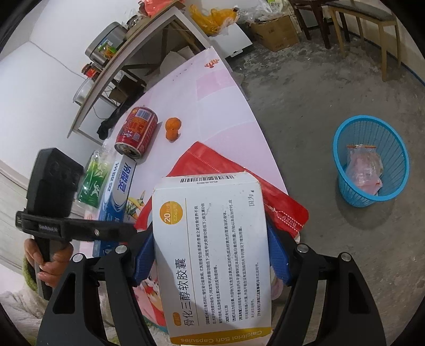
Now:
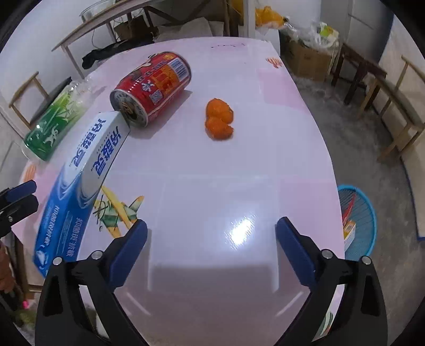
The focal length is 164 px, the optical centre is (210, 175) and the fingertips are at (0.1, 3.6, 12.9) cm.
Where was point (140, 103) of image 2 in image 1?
[129, 145]
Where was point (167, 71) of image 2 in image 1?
[136, 120]
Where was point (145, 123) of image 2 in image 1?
[139, 154]
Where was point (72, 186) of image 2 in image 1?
[108, 201]
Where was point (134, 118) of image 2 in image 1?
[133, 154]
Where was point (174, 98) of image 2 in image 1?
[152, 131]
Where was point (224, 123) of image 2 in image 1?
[174, 130]
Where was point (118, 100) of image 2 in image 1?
[120, 149]
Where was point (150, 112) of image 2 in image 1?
[137, 146]
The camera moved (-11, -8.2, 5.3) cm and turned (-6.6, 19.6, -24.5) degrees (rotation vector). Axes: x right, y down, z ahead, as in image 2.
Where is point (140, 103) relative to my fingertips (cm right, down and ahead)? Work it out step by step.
Match in image 1: (129, 145)
Lens distortion: too large to triangulate
Depth by eye ≈ 13.9 cm
Right of the camera ≈ -6.9 cm
Down from the camera ≈ -7.0 cm
Offset = (right, down, depth) - fingertips = (-6.9, -7.0, 13.9) - (0.1, 3.6, 12.9) = (-7.0, -10.6, 1.0) cm
Between the fingers? no
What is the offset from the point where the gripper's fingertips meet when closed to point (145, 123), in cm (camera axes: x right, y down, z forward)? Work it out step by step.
Match in image 1: (139, 154)
Lens distortion: small
Corrected for the turn = (139, 154) rotated by (6.6, -19.6, 24.5) degrees = (81, 78)
Parallax in x = 81 - 145 = -64 px
Pixels from centre = 81 - 210 = -129 px
Depth = (focal length × move right - pixels from centre × move ahead) / parallax = (164 × (-11) - (-129) × 5.3) / (-64) = (-1804 - (-683.7)) / (-64) = -1120.3 / (-64) = 17.5 cm
Right of the camera ≈ -7.7 cm
Down from the camera ≈ -6.1 cm
Offset = (right, down, depth) - fingertips = (-7.7, -6.1, 17.5) - (0.1, 3.6, 12.9) = (-7.8, -9.7, 4.6) cm
Between the fingers? no
